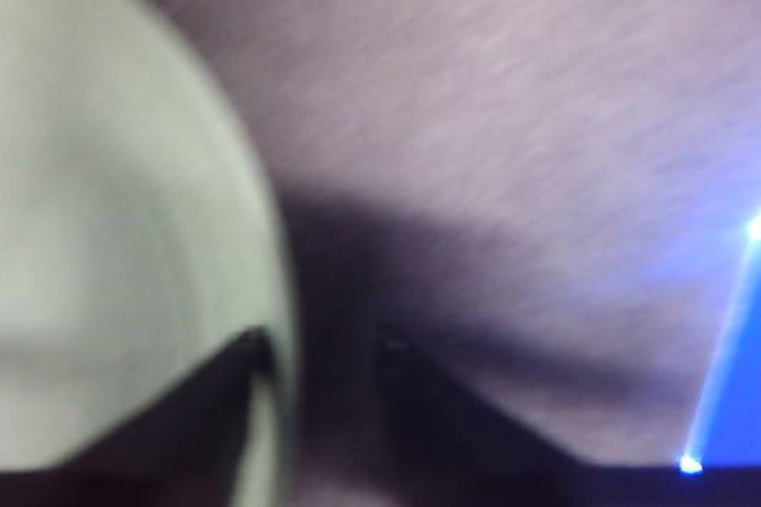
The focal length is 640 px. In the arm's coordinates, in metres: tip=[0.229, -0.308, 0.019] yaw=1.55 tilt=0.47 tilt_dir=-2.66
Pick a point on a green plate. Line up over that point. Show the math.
Green plate: at (40, 201)
Spot straight below the gripper: (327, 339)
Offset right in the image ≈ -0.065 m
Offset up in the image ≈ 0.032 m
Image right, in the arm's axes = (cos(yaw), sin(yaw)) = (cos(1.55), sin(1.55)) = (0.021, 1.000)
Image up, in the arm's axes = (-sin(yaw), cos(yaw)) = (-1.000, 0.021)
Move = offset right × image right + offset up × image up = -0.065 × (0.021, 1.000) + 0.032 × (-1.000, 0.021) = (-0.033, -0.064) m
Target = tip + move = (0.229, -0.308) + (-0.033, -0.064) = (0.196, -0.372) m
Distance to move = √((-0.033)² + (-0.064)²) = 0.072 m
Lined up before moving (within 0.02 m)? 0.072 ≥ 0.02, so no
